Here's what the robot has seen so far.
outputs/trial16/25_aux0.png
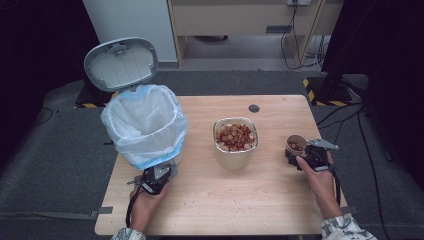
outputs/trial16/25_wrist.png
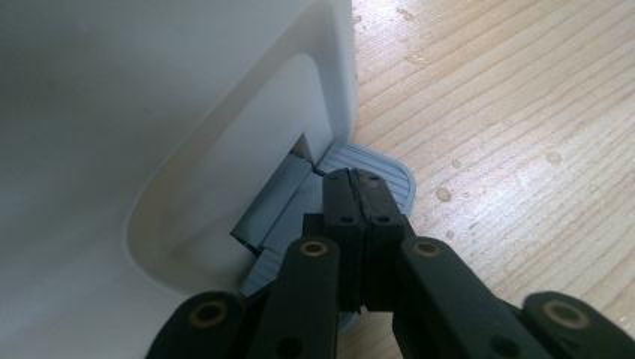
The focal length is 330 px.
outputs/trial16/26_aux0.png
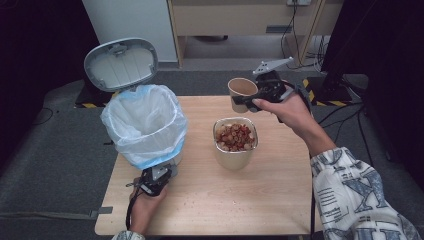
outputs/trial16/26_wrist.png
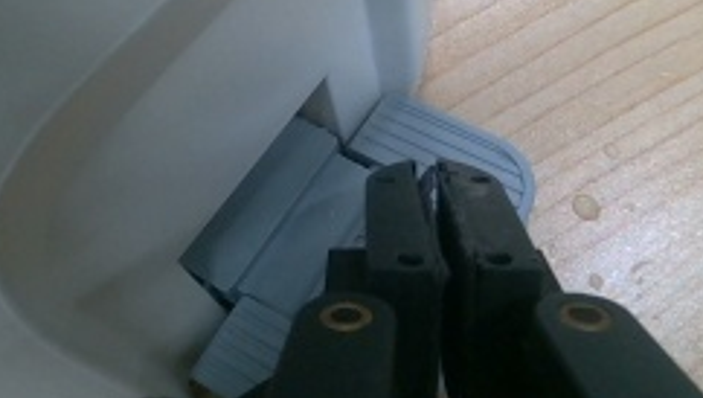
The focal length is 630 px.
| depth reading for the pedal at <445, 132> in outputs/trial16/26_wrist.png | 12cm. |
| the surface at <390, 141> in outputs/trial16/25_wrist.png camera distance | 15cm. |
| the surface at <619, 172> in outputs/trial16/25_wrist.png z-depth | 12cm. |
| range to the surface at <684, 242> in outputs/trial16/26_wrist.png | 12cm. |
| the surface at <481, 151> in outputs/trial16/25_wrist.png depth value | 14cm. |
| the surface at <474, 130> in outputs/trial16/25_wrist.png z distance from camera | 14cm. |
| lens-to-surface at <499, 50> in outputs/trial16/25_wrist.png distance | 16cm. |
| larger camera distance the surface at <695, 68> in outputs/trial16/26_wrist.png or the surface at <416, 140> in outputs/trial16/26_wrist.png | The surface at <695, 68> in outputs/trial16/26_wrist.png. |
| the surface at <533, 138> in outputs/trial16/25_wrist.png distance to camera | 13cm. |
